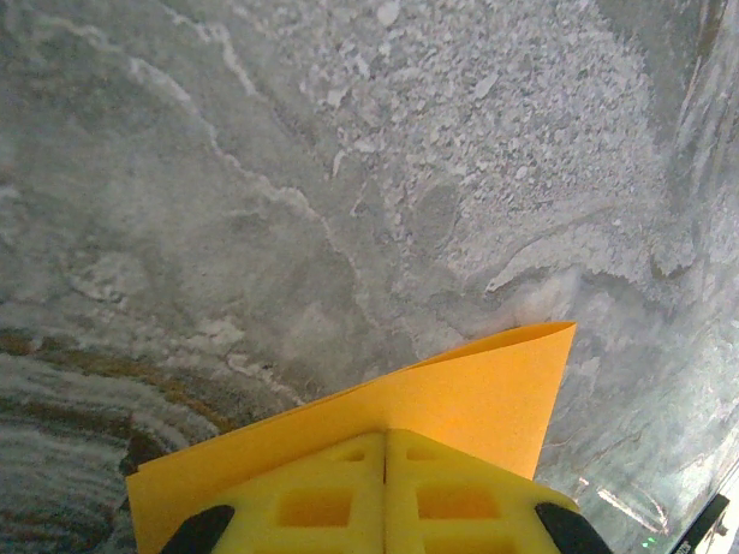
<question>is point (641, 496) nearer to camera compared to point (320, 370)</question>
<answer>no</answer>
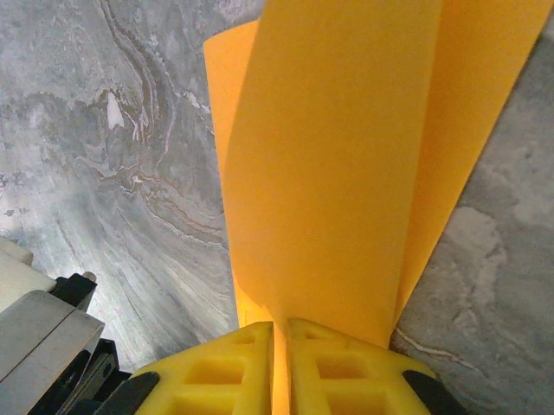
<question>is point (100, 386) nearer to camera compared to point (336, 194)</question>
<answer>no</answer>
